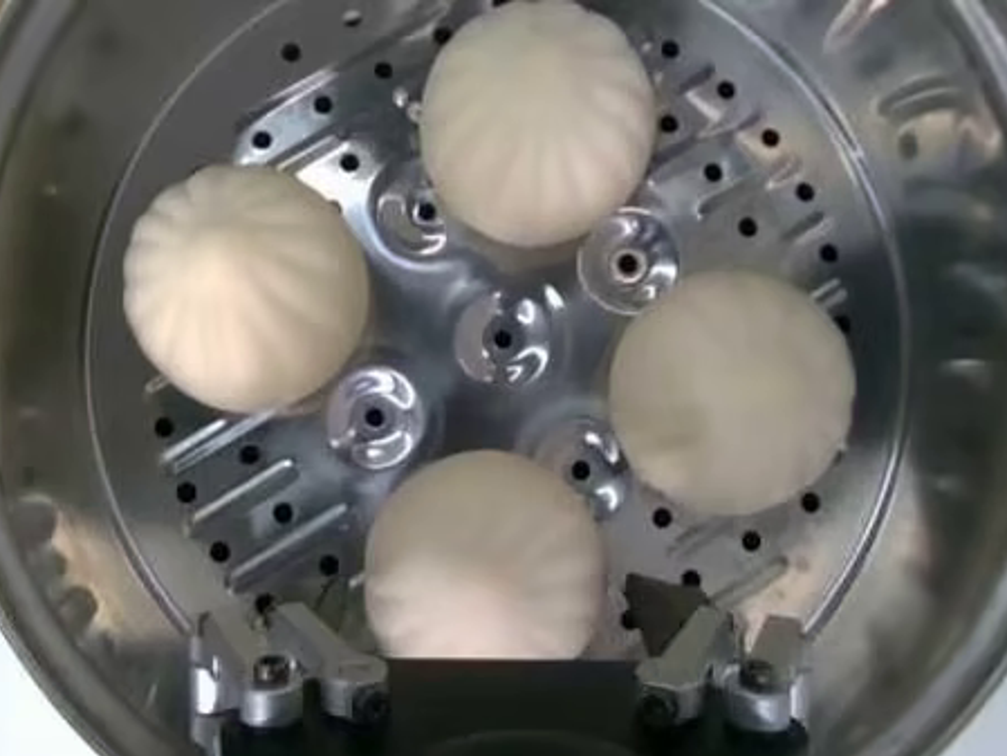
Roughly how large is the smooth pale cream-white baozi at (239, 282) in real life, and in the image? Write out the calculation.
Real size ≈ 7.2 cm
Endpoints: (156, 199), (333, 375)
Apparent size = √((333 − 156)² + (375 − 199)²) = 250 px
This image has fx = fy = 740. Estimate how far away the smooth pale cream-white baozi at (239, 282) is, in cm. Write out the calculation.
Depth = focal length × real size ÷ apparent size = 740 × 7.2 ÷ 250 = 21.3 cm
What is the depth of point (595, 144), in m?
0.220
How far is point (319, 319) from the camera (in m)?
0.217
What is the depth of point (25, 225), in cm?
21.1
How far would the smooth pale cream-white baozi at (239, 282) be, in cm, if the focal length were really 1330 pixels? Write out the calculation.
Depth = focal length × real size ÷ apparent size = 1330 × 7.2 ÷ 250 = 38.3 cm
